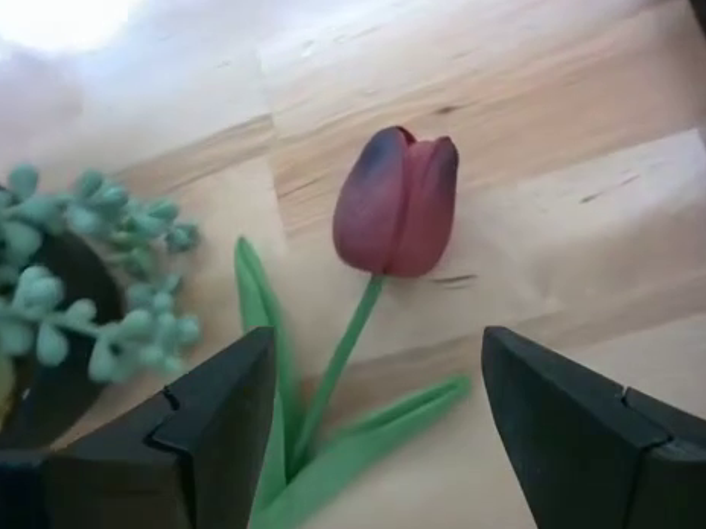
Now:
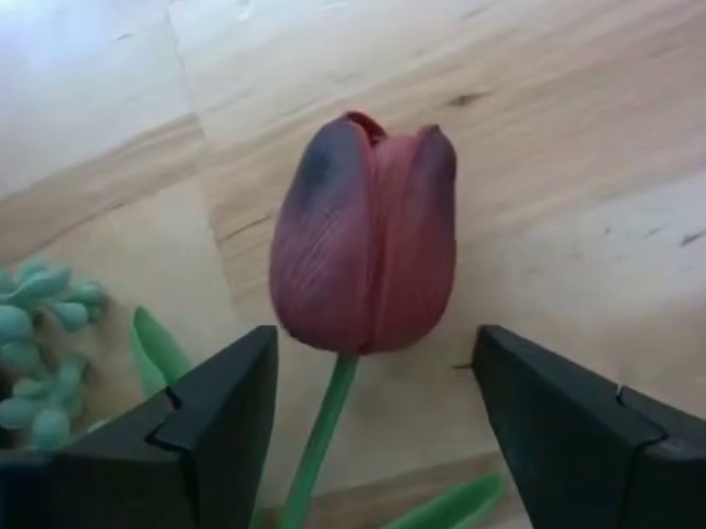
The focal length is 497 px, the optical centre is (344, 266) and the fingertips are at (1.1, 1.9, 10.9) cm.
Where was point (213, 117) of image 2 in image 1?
[282, 116]
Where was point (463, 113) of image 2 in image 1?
[446, 118]
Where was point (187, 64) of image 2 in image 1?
[267, 82]
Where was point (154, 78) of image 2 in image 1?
[243, 90]
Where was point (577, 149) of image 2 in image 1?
[519, 142]
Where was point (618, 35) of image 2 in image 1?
[545, 73]
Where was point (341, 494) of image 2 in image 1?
[362, 364]
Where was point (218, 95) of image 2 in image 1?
[287, 102]
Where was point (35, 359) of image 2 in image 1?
[148, 269]
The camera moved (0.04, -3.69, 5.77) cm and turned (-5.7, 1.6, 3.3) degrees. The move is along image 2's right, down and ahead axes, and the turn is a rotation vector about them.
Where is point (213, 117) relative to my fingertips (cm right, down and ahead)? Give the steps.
In image 1: (282, 116)
Lens distortion: small
Corrected for the turn = (282, 116) rotated by (5.7, -1.6, -3.3) degrees = (255, 64)
Parallax in y = 64 - 117 = -53 px
Pixels from centre = 64 - 266 = -202 px
Depth = (focal length × move down - pixels from centre × move ahead) / parallax = (497 × (-3.69) - (-202) × 5.77) / (-53) = (-1833.93 - (-1165.54)) / (-53) = -668.39 / (-53) = 12.6 cm
Right of the camera = (x - centre x) × depth / focal length = (213 - 344) × 12.6 / 497 = -3.3 cm
Down from the camera = (y - centre y) × depth / focal length = (117 - 266) × 12.6 / 497 = -3.8 cm
From the fingertips = (right, down, depth) - fingertips = (-3.3, -3.8, 12.6) - (1.1, 1.9, 10.9) = (-4.4, -5.7, 1.7) cm
Would closing now pinch that exact spot? no
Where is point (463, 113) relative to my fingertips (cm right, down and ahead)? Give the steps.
In image 1: (446, 118)
Lens distortion: small
Corrected for the turn = (446, 118) rotated by (5.7, -1.6, -3.3) degrees = (425, 58)
Parallax in y = 58 - 113 = -55 px
Pixels from centre = 58 - 266 = -208 px
Depth = (focal length × move down - pixels from centre × move ahead) / parallax = (497 × (-3.69) - (-208) × 5.77) / (-55) = (-1833.93 - (-1200.16)) / (-55) = -633.77 / (-55) = 11.5 cm
Right of the camera = (x - centre x) × depth / focal length = (463 - 344) × 11.5 / 497 = 2.8 cm
Down from the camera = (y - centre y) × depth / focal length = (113 - 266) × 11.5 / 497 = -3.5 cm
From the fingertips = (right, down, depth) - fingertips = (2.8, -3.5, 11.5) - (1.1, 1.9, 10.9) = (1.7, -5.4, 0.6) cm
Would closing now pinch that exact spot? no
